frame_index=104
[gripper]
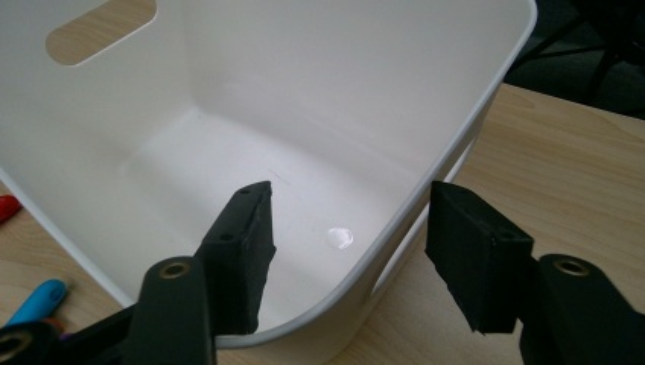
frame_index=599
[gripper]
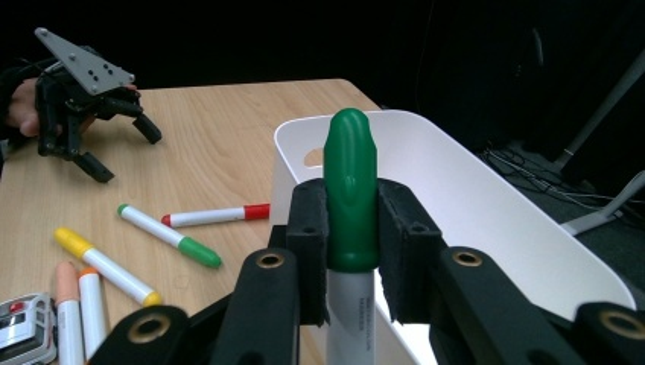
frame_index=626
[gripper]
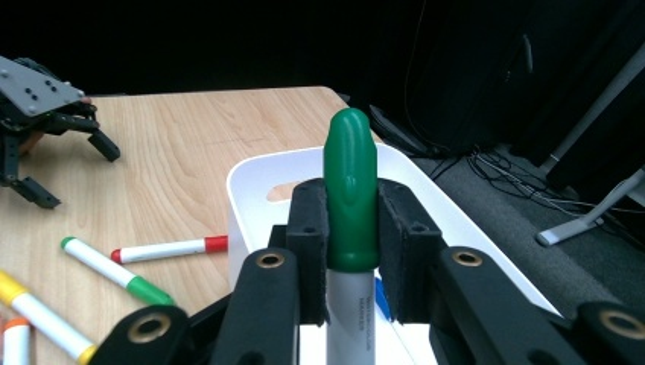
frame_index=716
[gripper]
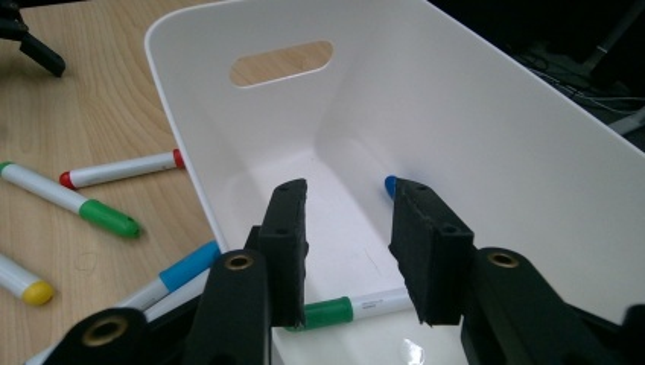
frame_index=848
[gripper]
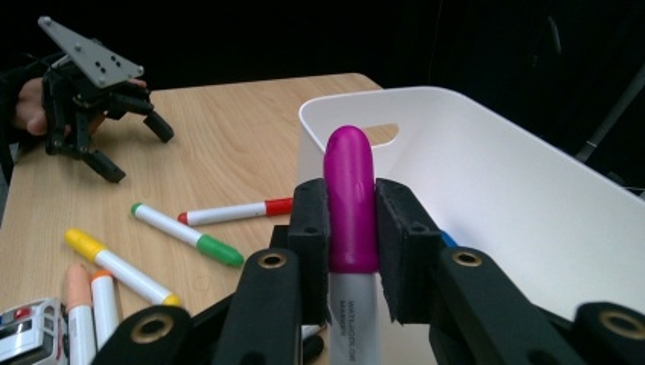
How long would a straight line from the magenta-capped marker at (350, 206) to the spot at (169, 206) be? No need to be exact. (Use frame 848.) Around 316 millimeters, point to point.
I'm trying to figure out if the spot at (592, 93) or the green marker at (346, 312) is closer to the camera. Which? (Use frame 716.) The green marker at (346, 312) is nearer the lens.
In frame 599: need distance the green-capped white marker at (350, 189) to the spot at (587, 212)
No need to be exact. It comes to 2071 millimeters.
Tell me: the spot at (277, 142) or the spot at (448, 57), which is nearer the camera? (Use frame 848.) The spot at (277, 142) is closer to the camera.
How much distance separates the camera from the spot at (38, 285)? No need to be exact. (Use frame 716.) About 215 millimeters.
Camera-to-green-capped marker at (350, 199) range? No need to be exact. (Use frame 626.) Its depth is about 96 millimeters.
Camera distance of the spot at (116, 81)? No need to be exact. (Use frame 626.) I'd estimate 1021 millimeters.
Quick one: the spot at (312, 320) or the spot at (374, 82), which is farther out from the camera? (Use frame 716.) I think the spot at (374, 82).
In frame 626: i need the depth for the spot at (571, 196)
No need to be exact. It's roughly 1830 millimeters from the lens.
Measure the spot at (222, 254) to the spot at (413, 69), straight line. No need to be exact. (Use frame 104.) Straight line: 192 millimeters.
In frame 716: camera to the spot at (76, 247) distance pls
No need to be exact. The spot at (76, 247) sits about 246 millimeters away.
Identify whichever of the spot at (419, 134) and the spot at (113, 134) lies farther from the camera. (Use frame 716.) The spot at (113, 134), it's more distant.
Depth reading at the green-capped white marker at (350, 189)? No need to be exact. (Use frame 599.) It's about 96 millimeters away.
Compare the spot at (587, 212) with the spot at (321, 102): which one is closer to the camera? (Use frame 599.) The spot at (321, 102).
